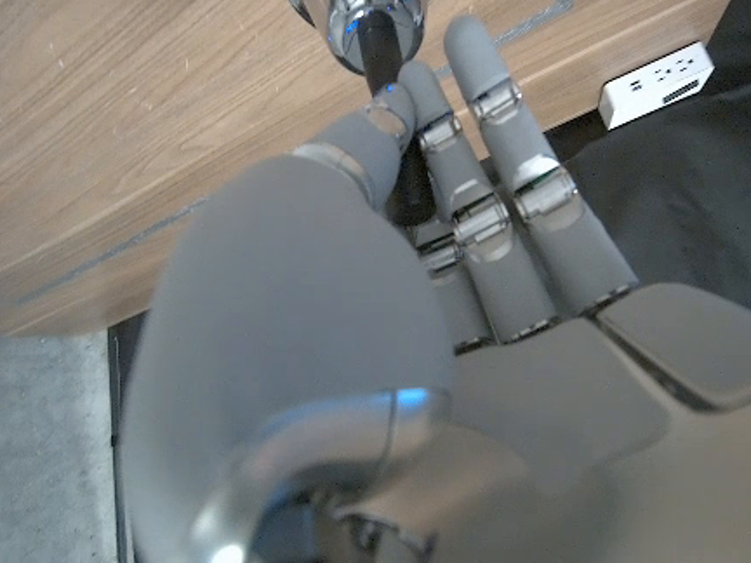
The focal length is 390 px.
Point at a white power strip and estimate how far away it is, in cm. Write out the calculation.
Location: (671, 77)
Endpoints: (645, 65), (663, 104)
Apparent span = √((663 − 645)² + (104 − 65)²) = 43 px
Physical span ≈ 6.4 cm
Depth = focal length × physical span / apparent span = 390 × 6.4 / 43 = 58.0 cm
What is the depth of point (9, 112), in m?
0.366
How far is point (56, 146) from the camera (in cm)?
41.9
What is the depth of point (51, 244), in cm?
58.4
